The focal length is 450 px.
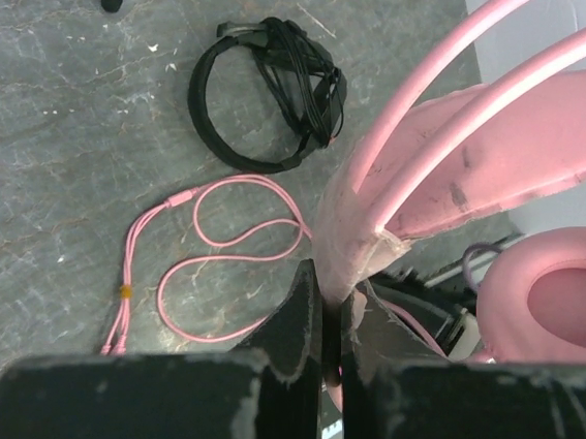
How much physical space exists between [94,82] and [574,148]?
44.0 centimetres

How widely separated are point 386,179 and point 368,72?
0.58 metres

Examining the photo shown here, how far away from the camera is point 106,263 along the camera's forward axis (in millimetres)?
437

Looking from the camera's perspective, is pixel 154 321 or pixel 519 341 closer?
pixel 519 341

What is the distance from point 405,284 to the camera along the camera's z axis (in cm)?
43.3

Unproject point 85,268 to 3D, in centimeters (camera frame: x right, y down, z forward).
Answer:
(-18.8, 4.4, 42.8)

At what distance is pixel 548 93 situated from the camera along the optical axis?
0.11m

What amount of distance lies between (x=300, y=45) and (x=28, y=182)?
0.29m

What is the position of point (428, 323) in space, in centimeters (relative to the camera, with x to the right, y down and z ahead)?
(11.6, 8.9, 37.4)

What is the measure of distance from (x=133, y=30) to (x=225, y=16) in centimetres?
11.0

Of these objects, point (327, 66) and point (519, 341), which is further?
point (327, 66)

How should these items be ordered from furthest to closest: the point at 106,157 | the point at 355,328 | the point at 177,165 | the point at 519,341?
1. the point at 177,165
2. the point at 106,157
3. the point at 519,341
4. the point at 355,328

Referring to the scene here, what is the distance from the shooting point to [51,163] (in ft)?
1.37

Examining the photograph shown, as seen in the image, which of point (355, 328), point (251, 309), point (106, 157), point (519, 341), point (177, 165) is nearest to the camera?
point (355, 328)

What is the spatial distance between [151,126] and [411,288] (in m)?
0.31

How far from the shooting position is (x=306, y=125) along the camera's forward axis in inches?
20.94

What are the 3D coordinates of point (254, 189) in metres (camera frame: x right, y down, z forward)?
(-0.043, -0.035, 0.526)

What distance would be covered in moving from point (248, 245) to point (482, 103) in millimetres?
442

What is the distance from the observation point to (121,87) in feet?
1.49

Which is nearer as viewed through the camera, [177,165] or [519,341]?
[519,341]

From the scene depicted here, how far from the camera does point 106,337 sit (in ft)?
1.42

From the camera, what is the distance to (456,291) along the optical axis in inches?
25.82

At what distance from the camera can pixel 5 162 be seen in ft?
1.31
